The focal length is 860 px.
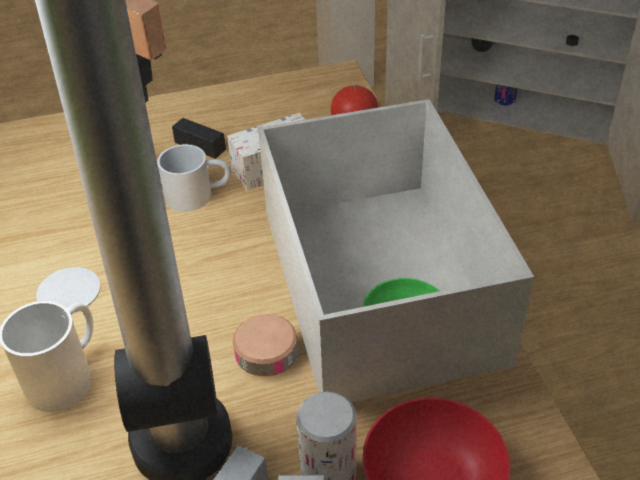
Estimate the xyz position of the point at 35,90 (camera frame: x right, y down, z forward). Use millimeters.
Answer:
(-933, -490, 2809)

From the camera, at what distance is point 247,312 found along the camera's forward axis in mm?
1209

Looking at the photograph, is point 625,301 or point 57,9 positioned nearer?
point 57,9

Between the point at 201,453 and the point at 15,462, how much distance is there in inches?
9.30

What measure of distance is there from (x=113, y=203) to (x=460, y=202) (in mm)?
570

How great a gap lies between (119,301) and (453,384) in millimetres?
465

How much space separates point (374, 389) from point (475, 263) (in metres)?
0.238

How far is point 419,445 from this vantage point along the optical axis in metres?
1.037

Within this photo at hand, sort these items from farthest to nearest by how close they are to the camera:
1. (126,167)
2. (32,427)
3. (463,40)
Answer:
(463,40), (32,427), (126,167)

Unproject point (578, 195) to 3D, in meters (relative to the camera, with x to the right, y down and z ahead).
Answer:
(0.709, -0.122, 2.351)

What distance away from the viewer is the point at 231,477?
38.12 inches

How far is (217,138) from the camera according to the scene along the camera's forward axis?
1444 mm

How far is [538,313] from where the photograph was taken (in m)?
2.047

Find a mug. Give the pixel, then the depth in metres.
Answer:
(55, 366), 1.044 metres

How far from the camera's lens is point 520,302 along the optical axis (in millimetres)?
1036

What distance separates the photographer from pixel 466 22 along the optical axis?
2.490 meters

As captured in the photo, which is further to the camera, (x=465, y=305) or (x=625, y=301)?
(x=625, y=301)

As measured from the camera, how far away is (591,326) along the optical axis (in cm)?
201.3
